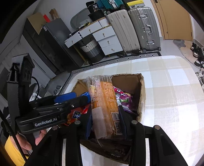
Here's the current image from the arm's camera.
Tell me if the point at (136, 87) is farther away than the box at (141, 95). yes
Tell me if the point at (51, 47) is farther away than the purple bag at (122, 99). yes
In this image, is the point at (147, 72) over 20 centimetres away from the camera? yes
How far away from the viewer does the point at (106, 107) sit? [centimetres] 9.9 centimetres
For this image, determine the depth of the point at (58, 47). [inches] 59.0 inches
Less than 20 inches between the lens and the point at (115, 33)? no
